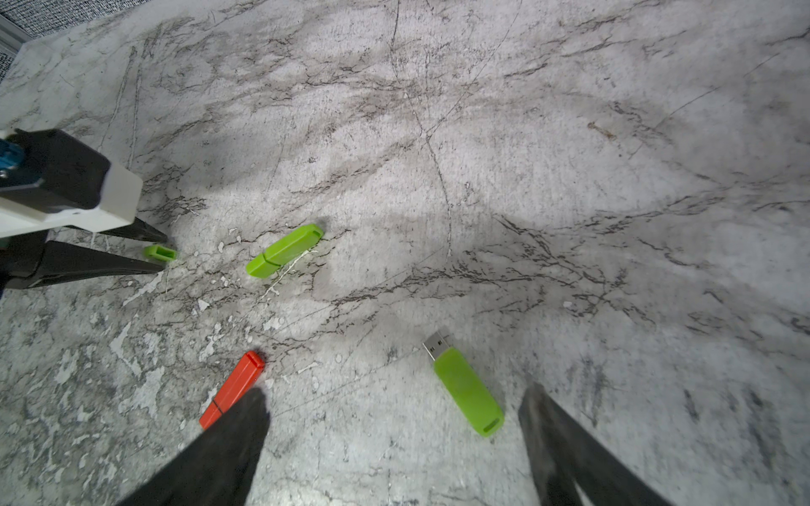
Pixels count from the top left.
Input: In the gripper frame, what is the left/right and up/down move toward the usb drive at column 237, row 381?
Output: Left 4.5 in, down 3.3 in
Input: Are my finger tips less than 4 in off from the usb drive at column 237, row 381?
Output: No
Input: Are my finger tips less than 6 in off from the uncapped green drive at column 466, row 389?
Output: Yes
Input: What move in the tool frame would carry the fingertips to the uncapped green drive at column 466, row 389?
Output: Right 1.6 in, down 2.1 in, forward 1.9 in
